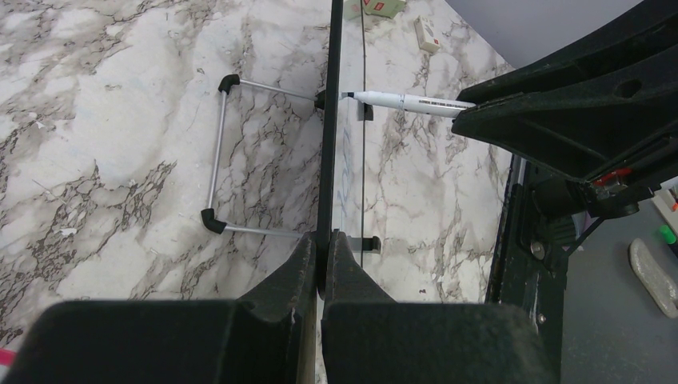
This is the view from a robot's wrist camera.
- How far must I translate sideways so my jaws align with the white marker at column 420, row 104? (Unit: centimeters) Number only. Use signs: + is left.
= -5
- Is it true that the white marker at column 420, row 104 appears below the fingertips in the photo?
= no
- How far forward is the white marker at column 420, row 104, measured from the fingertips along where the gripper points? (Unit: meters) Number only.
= 0.09
